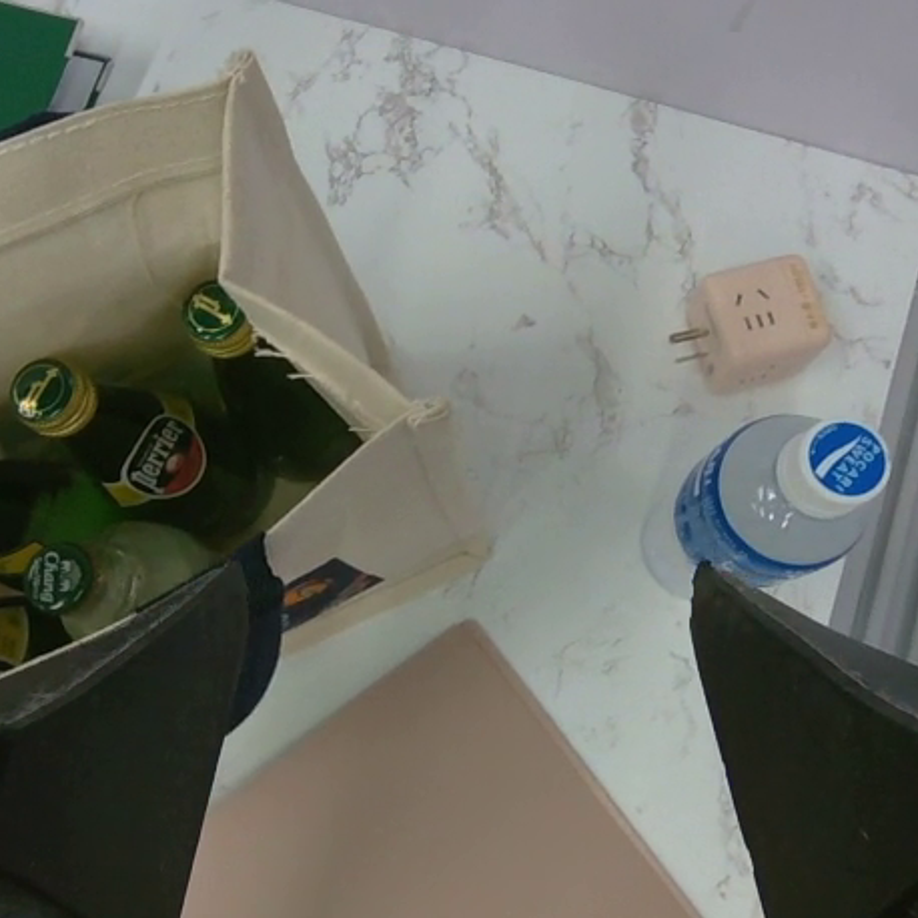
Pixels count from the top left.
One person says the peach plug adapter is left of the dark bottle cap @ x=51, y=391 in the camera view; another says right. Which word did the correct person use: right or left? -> Right
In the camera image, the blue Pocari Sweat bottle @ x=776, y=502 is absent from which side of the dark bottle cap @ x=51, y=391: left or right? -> Left
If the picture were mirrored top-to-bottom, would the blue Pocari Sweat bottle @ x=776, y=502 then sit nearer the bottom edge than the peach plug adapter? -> No
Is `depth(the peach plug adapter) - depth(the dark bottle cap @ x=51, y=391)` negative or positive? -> Positive
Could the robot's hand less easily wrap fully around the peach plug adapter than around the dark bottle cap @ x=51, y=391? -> Yes
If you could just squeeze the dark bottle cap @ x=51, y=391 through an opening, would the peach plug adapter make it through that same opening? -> No
